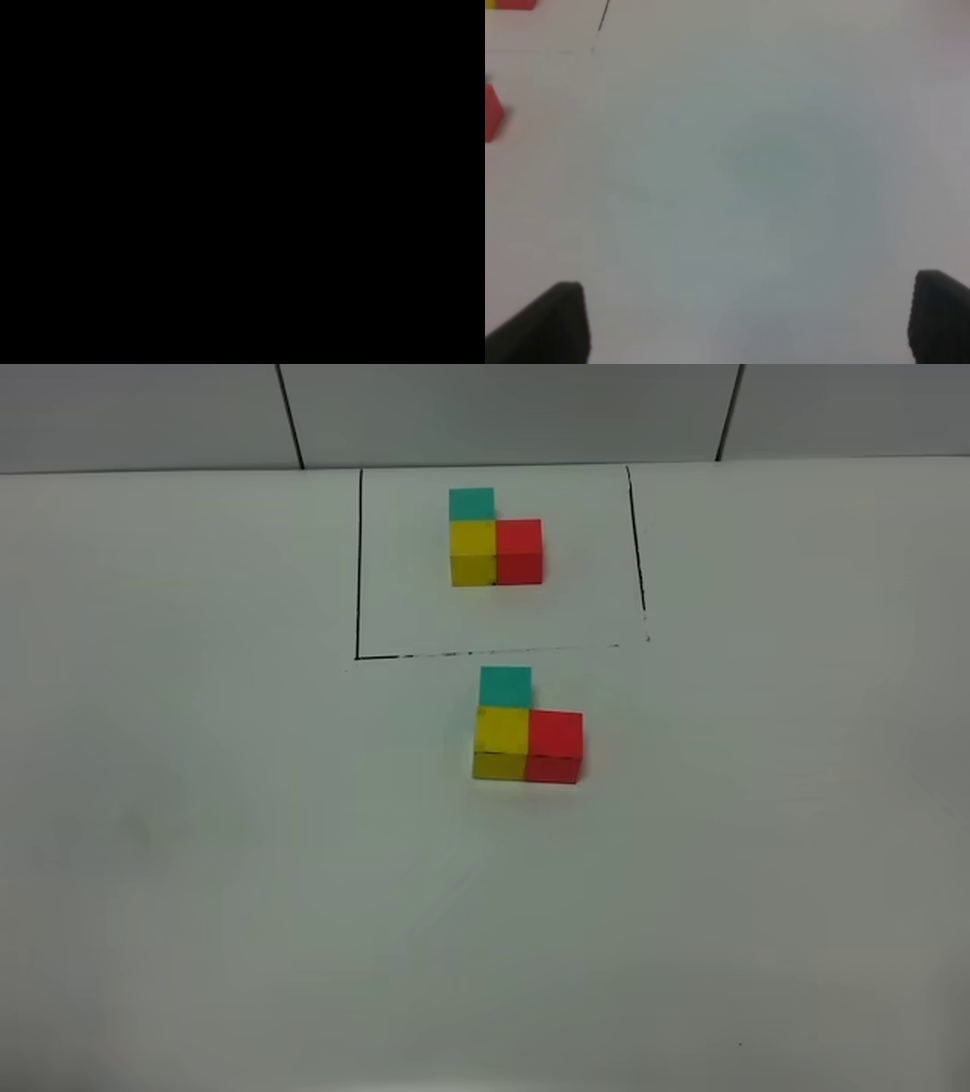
Distance, please: fingertips to the red cube at (491, 113). Answer in centimetres. approx 39.9 centimetres
